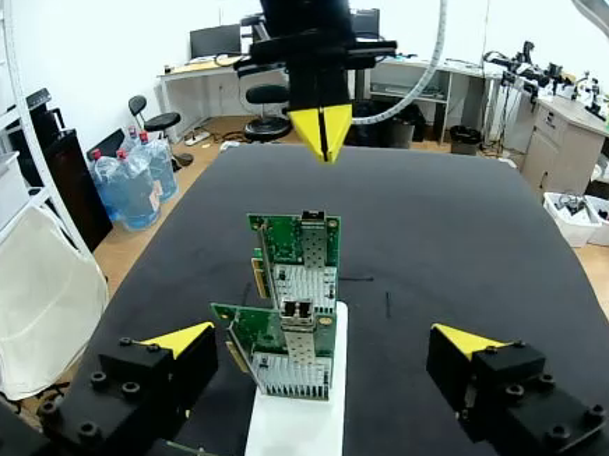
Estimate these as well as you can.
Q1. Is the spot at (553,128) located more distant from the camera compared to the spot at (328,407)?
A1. yes

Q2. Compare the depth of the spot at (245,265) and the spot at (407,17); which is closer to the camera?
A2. the spot at (245,265)

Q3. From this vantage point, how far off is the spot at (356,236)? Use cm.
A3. approx. 40.3cm

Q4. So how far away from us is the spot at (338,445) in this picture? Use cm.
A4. approx. 19.7cm

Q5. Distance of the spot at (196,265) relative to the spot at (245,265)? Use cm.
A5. approx. 6.8cm

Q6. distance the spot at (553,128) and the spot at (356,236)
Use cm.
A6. approx. 180.4cm

